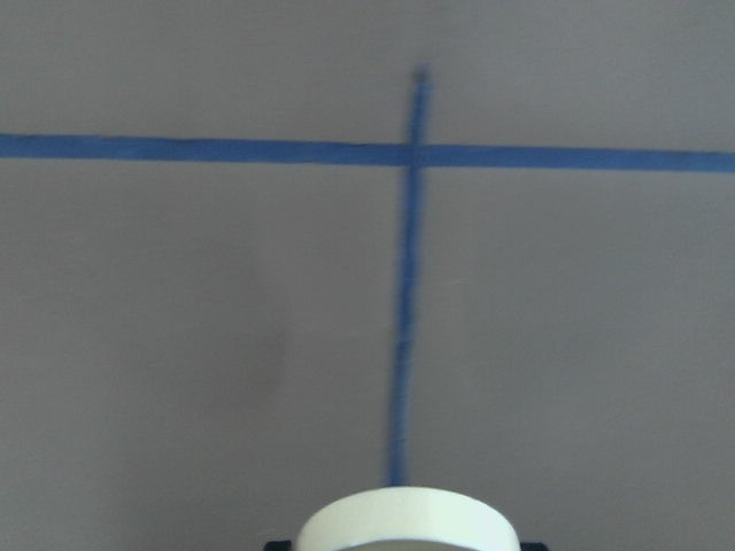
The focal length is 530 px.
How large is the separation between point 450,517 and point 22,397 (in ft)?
0.656

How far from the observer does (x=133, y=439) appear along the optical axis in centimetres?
24.2

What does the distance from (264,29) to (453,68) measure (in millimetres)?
85

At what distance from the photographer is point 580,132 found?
0.249 meters

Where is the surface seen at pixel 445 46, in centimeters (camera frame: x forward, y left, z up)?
(24.0, -3.5, 10.4)

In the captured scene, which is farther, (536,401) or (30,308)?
(536,401)

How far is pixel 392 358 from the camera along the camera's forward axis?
24.9 centimetres

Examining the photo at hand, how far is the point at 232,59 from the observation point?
23.2cm

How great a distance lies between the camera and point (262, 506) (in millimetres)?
250

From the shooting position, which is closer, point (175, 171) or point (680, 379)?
point (175, 171)

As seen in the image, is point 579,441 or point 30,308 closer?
point 30,308

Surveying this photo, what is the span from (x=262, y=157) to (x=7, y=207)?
0.364ft

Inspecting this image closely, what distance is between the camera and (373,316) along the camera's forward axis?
0.247m

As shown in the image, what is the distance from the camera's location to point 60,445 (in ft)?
0.786

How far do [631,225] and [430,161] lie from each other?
0.102m

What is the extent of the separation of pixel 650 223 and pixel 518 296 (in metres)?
0.073

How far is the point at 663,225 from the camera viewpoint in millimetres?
257

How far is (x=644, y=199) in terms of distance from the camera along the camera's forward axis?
25.5 cm

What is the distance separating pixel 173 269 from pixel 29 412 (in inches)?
3.58

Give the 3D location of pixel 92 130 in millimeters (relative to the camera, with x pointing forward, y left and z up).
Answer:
(229, 118, 64)

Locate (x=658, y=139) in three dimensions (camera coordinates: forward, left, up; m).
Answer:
(0.253, -0.138, 0.066)
